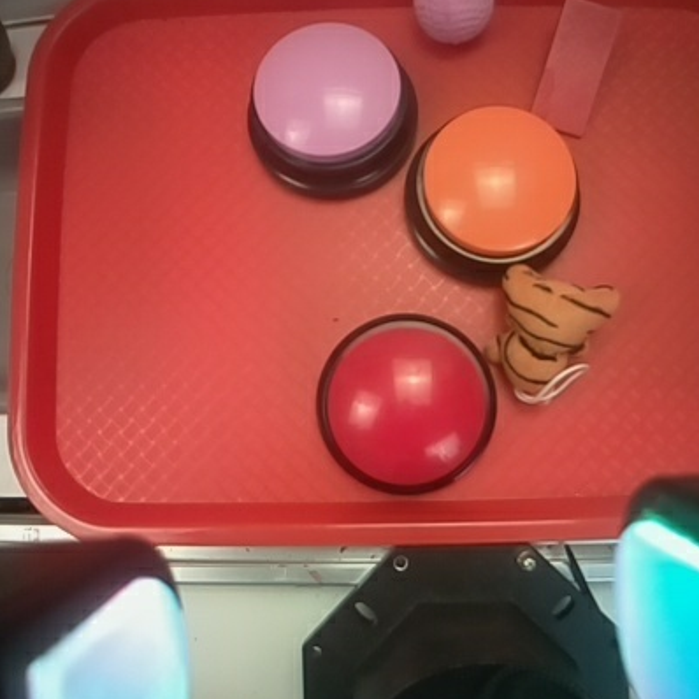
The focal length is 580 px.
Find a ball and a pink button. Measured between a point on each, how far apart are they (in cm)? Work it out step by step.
Ball: pixel (452, 0), depth ≈ 28.4 cm
Pink button: pixel (331, 97), depth ≈ 28.6 cm
Difference across the image ≈ 7.9 cm
Depth difference = 28.6 − 28.4 = 0.2 cm
Distance = √(difference across the image² + depth difference²) = √(7.9² + 0.2²) = 7.9 cm
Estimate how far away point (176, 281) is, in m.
0.314
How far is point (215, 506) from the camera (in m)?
0.307
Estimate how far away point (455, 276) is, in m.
0.309
